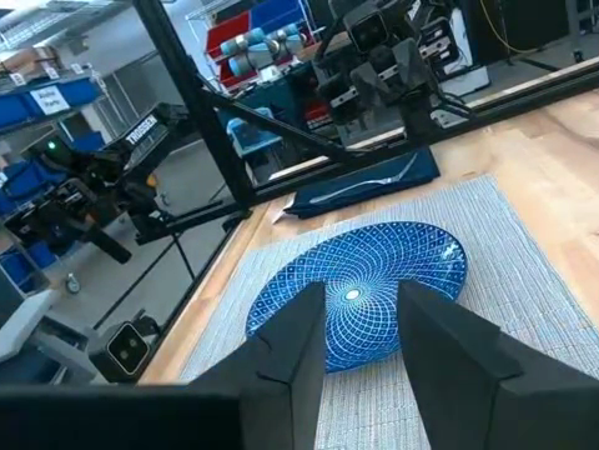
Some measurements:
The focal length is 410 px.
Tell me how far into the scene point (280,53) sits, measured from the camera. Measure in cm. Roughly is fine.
Around 305 centimeters.

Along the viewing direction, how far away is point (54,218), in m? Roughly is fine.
Around 0.76 meters.

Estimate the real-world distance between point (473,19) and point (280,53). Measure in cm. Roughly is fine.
Around 236 centimeters.

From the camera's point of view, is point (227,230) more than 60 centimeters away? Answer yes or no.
Yes.

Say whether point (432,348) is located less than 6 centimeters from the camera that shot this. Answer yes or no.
No.

